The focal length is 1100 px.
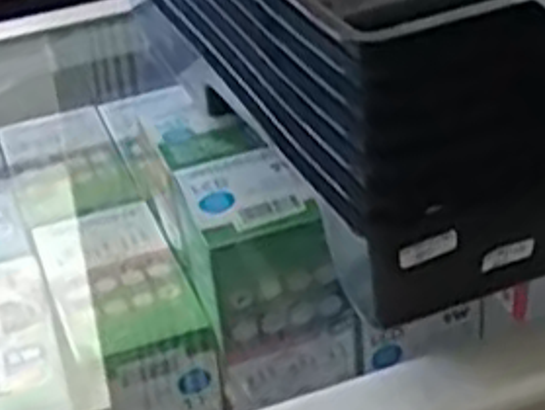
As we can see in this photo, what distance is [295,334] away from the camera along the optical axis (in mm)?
505

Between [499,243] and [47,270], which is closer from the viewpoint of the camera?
[499,243]

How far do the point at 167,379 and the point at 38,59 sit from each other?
0.854 feet

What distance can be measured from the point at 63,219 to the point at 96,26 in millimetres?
139

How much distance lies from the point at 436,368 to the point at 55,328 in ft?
0.693

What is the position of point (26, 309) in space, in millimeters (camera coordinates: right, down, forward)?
(-117, 50, 524)

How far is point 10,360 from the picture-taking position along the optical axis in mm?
493

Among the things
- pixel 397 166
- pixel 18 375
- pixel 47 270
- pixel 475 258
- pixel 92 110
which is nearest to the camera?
pixel 397 166

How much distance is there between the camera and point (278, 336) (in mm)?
502

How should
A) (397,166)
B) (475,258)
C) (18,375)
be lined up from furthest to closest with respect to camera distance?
(18,375), (475,258), (397,166)

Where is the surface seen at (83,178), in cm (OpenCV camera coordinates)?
(-10.6, -1.5, 61.4)

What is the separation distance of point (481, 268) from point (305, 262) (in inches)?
4.79

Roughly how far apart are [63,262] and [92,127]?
0.144 meters

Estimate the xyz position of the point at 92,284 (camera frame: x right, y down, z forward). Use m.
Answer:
(-0.088, 0.039, 0.539)

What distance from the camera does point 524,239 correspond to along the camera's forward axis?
1.215 ft

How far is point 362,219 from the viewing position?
1.134 feet

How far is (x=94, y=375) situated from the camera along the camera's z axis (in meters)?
0.486

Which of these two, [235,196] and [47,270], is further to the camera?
[47,270]

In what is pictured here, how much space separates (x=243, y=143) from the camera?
526 mm

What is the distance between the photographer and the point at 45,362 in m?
0.492

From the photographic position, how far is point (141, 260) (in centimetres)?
54.9

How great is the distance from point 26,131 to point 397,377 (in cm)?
38.3

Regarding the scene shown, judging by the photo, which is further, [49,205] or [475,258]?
[49,205]
